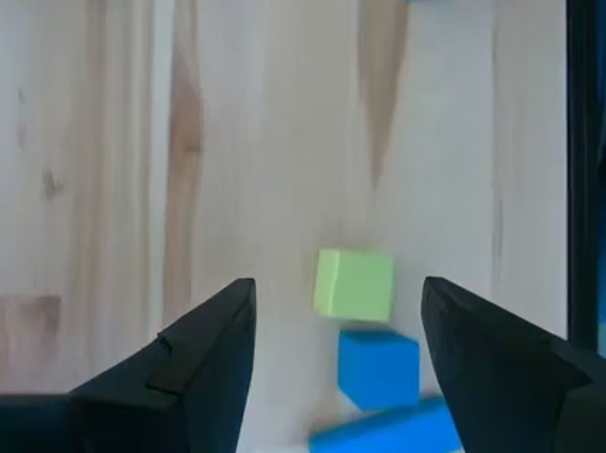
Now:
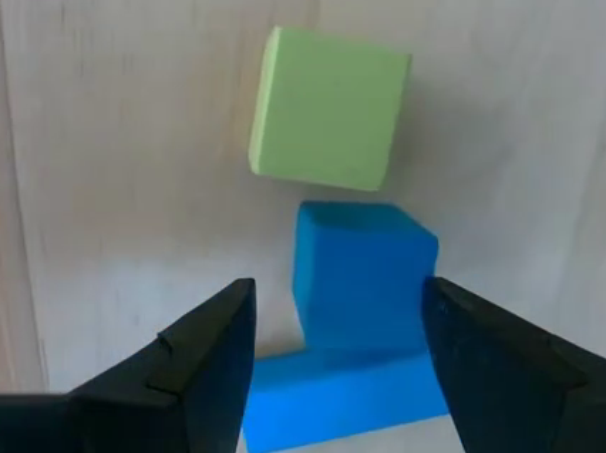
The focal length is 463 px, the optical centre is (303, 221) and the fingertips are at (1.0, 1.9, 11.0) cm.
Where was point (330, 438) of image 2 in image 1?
out of view
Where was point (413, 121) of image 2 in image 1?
[398, 292]
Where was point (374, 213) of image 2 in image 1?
[385, 336]
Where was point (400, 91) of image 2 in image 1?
[391, 275]
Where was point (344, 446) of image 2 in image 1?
out of view
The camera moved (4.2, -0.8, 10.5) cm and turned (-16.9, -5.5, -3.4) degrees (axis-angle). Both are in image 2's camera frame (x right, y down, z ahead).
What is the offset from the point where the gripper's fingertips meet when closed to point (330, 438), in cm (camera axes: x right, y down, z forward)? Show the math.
Match in image 1: out of view, so can't triangulate
Depth: about 13.4 cm
Right of the camera = (x - centre x) * depth / focal length = (330 - 303) * 13.4 / 463 = 0.8 cm
Down from the camera = (y - centre y) * depth / focal length = (438 - 221) * 13.4 / 463 = 6.3 cm
From the fingertips = (right, down, depth) - fingertips = (0.8, 6.3, 13.4) - (1.0, 1.9, 11.0) = (-0.2, 4.4, 2.4) cm
Between the fingers? no
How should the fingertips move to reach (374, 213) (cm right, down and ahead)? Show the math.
Match in image 1: (385, 336)
Lens distortion: small
With the camera's turn undone = (385, 336) rotated by (16.9, 5.5, 3.4) degrees = (426, 204)
Disparity in x = 426 - 374 = 52 px
Pixels from centre = 426 - 303 = 123 px
Depth = (focal length * move right - pixels from centre * move ahead) / disparity = (463 * 4.2 - 123 * 10.5) / 52 = (1944.6 - 1291.5) / 52 = 653.1 / 52 = 12.6 cm
Right of the camera = (x - centre x) * depth / focal length = (374 - 303) * 12.6 / 463 = 1.9 cm
Down from the camera = (y - centre y) * depth / focal length = (213 - 221) * 12.6 / 463 = -0.2 cm
From the fingertips = (right, down, depth) - fingertips = (1.9, -0.2, 12.6) - (1.0, 1.9, 11.0) = (0.9, -2.1, 1.6) cm
Between the fingers? no
